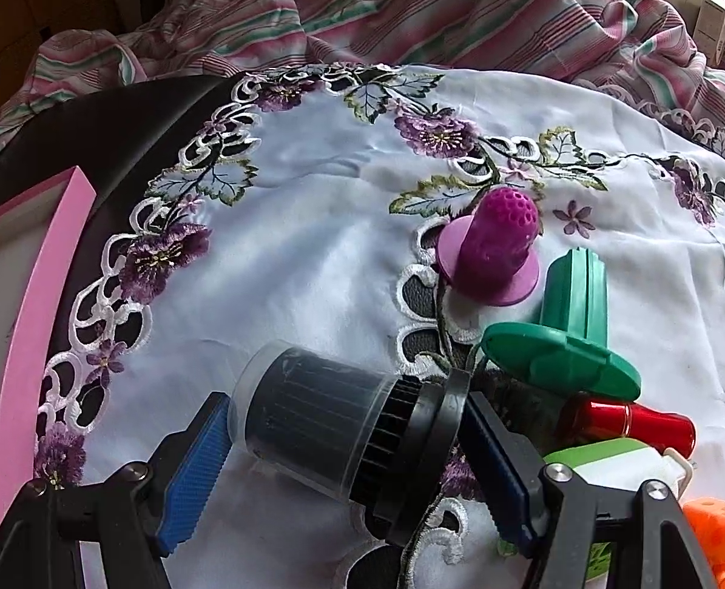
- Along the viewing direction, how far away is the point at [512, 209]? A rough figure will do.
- Around 15cm.
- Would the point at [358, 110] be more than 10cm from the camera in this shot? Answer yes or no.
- Yes.
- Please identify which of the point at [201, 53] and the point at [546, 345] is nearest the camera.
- The point at [546, 345].
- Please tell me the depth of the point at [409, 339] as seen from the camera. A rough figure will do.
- Around 16cm.
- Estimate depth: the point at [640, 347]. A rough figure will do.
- Around 16cm.
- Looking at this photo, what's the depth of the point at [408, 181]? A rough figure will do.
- Around 21cm.
